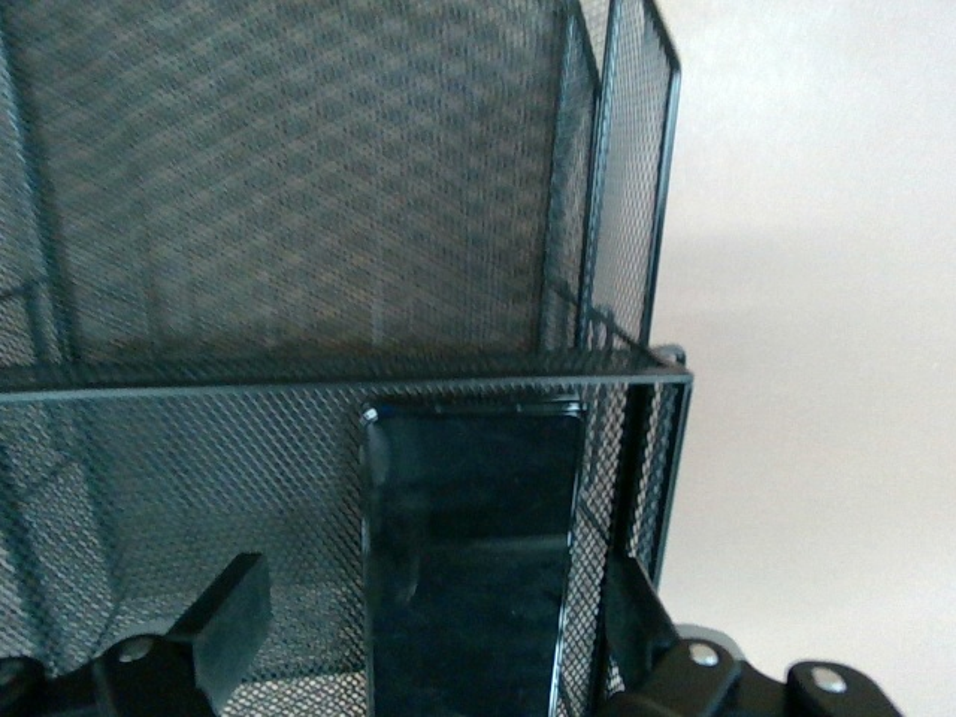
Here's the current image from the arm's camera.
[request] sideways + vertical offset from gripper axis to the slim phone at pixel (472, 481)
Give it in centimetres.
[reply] 0.8 centimetres right and 1.8 centimetres up
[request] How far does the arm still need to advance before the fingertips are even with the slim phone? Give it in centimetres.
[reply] 2.4 centimetres
